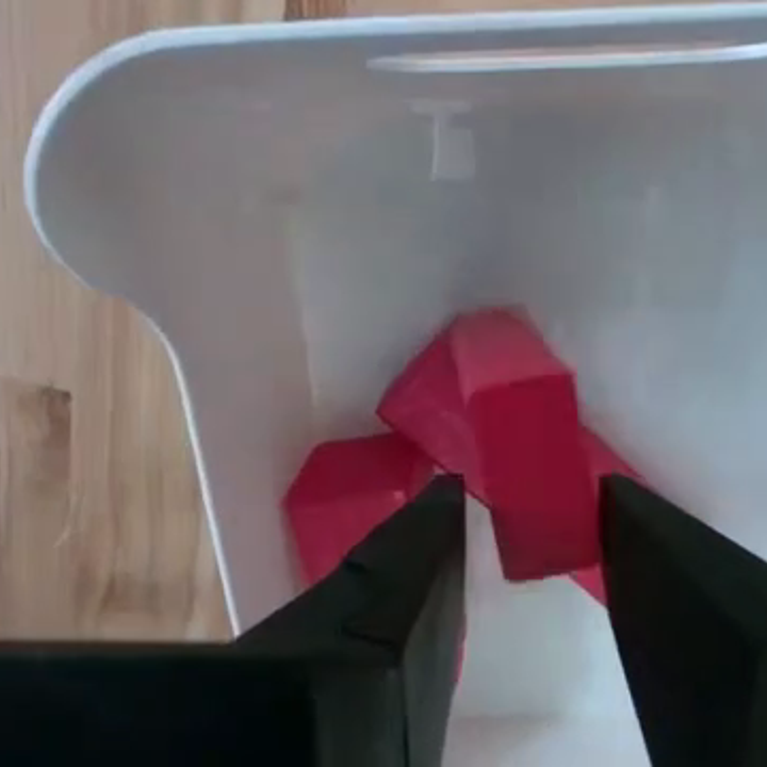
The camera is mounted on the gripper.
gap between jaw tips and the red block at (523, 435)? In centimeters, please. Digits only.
1.5
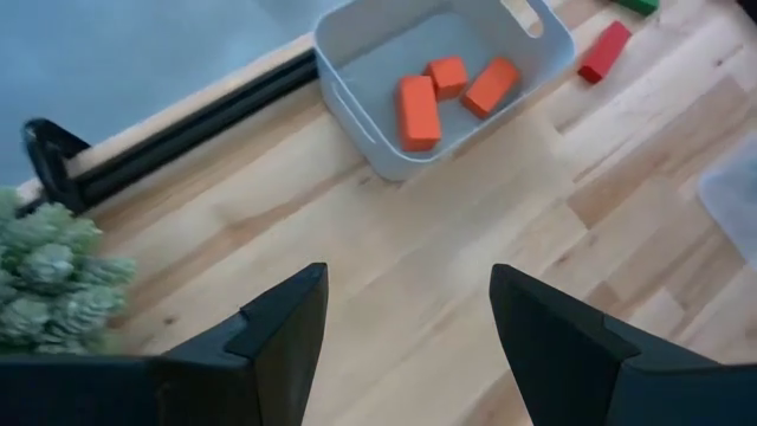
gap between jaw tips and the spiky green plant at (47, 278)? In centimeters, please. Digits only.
21.3
